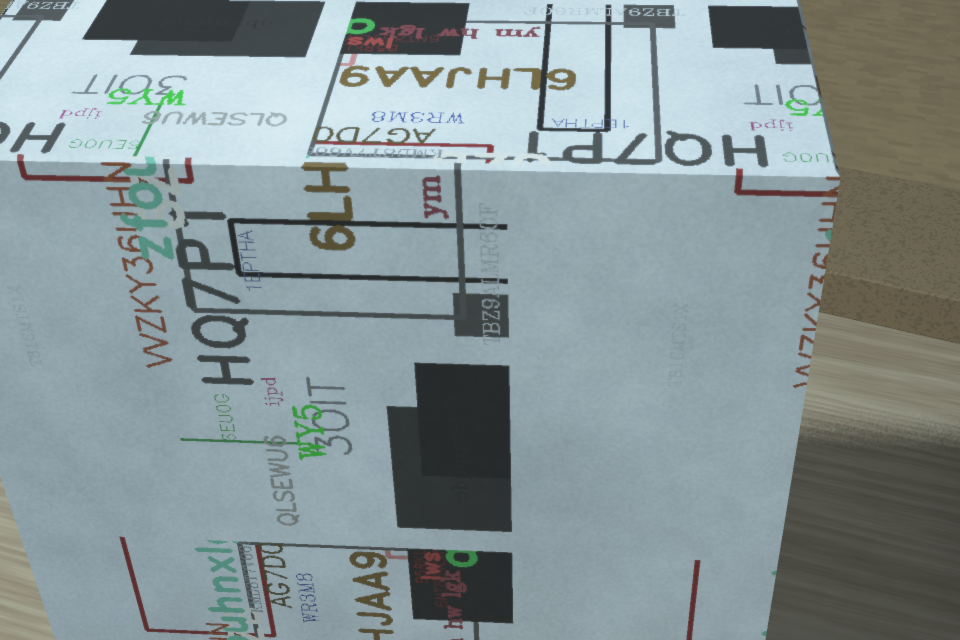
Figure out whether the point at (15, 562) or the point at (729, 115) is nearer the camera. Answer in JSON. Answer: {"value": "point at (729, 115)"}
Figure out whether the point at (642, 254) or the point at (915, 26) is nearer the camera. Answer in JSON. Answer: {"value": "point at (642, 254)"}
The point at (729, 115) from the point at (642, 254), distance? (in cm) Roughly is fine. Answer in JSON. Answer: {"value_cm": 3}
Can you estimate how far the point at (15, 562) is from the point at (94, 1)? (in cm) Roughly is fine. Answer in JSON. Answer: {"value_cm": 23}
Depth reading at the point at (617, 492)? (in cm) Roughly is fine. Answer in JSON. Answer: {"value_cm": 27}
